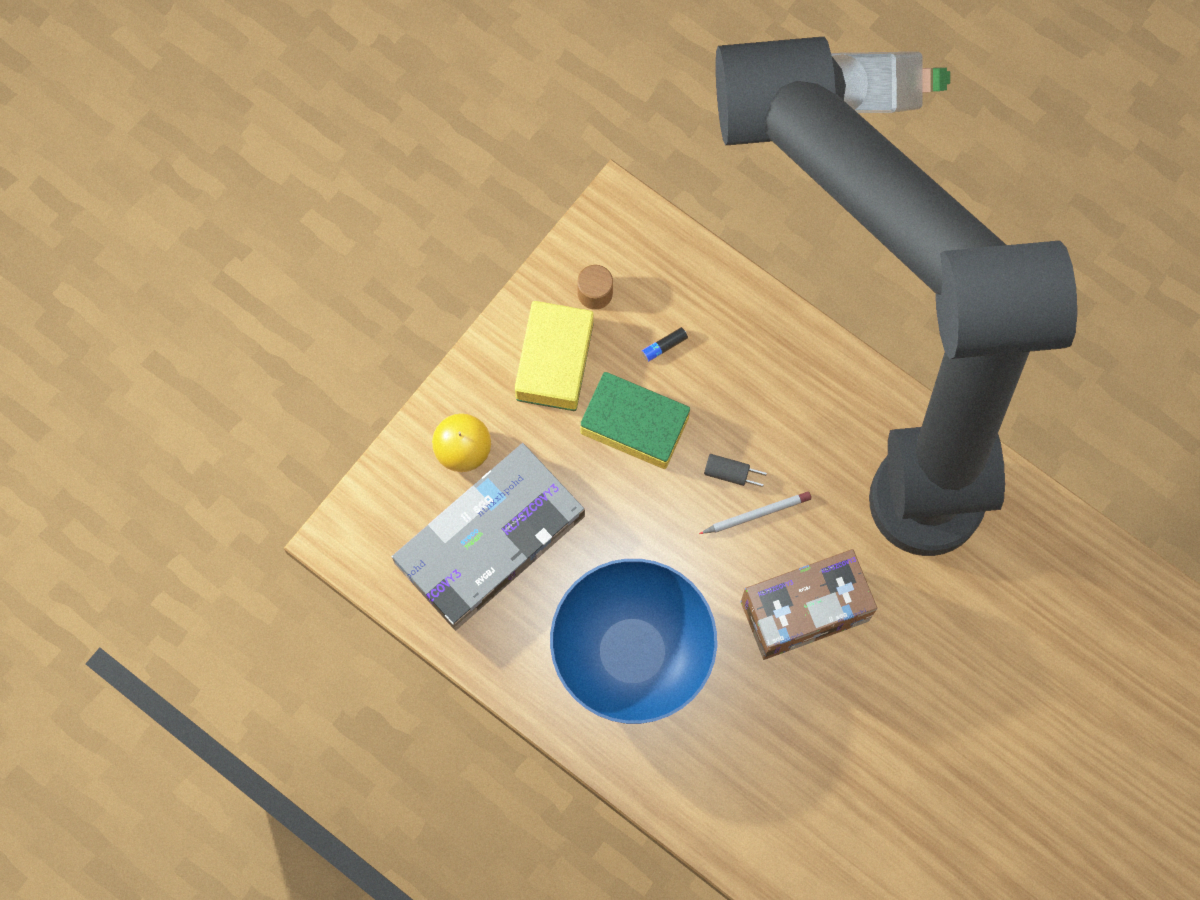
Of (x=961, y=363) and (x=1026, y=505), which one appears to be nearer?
(x=961, y=363)

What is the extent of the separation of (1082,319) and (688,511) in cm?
115.1

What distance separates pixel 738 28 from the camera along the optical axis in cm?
325.7

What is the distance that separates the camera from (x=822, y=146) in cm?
185.1

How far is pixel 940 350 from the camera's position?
3.118m

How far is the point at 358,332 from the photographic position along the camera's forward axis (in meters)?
3.121

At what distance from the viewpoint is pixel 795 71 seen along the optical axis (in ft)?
6.208

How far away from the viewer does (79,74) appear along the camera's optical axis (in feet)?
10.601

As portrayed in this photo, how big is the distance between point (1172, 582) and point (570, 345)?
0.670 m

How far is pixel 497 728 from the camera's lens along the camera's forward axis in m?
2.965

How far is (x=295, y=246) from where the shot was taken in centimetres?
315.7

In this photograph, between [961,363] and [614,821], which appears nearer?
[961,363]

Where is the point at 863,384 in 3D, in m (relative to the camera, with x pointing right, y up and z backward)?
(0.279, 0.069, -2.238)

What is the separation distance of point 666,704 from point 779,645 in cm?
12.9

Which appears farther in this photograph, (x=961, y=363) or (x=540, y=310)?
(x=540, y=310)

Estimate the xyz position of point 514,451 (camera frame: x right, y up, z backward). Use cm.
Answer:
(-8.8, -0.2, -217.7)

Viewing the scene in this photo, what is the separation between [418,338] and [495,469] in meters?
0.979
